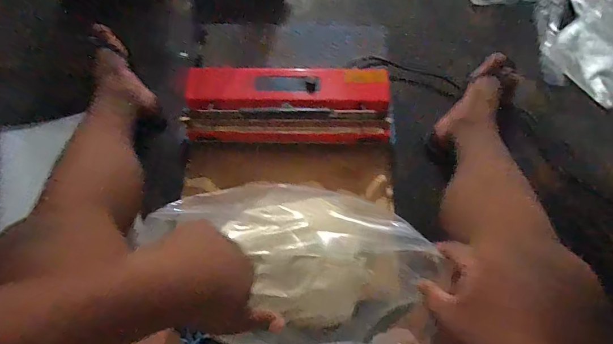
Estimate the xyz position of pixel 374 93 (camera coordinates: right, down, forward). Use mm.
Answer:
(140, -162, 718)

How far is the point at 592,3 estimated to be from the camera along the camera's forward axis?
0.894 meters

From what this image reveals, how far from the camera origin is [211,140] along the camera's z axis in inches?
28.88

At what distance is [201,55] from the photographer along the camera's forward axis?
0.932 metres

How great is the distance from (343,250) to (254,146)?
1.059 feet

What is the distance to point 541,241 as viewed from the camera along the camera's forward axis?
44.0 centimetres

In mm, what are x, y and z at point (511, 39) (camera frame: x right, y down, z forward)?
(528, -340, 895)

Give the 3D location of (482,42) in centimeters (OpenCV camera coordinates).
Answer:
(45.8, -33.9, 90.7)

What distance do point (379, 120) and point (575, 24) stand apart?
0.612 metres

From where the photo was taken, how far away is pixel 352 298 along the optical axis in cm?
55.6

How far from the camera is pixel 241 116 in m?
0.730

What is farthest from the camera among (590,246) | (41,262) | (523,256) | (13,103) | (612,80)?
(612,80)

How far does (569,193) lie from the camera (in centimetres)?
79.9

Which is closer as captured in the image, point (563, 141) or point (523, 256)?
point (523, 256)

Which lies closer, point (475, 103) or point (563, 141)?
point (475, 103)

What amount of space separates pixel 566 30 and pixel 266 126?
801mm

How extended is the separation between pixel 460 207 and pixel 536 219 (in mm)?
107

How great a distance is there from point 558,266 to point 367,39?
68.9cm

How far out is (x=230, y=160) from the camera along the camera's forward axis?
762 millimetres

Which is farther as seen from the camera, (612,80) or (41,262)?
(612,80)

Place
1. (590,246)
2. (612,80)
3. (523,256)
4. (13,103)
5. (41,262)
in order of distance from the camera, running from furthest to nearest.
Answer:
(612,80)
(590,246)
(13,103)
(41,262)
(523,256)

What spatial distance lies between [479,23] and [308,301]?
2.733ft

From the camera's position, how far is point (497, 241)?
1.487 ft
